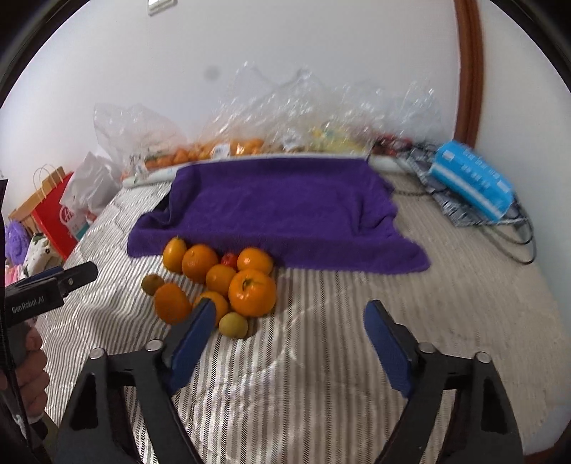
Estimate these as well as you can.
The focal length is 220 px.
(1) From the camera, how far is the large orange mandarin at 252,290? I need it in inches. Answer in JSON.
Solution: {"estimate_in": 7.1}
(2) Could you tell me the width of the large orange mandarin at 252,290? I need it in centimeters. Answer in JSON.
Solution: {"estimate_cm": 4.2}
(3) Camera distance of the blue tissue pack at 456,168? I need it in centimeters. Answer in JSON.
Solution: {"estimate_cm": 26.4}
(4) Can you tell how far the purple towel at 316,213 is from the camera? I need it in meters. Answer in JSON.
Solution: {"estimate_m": 0.294}
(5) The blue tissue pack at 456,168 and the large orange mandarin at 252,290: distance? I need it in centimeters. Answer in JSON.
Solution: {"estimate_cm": 35.1}
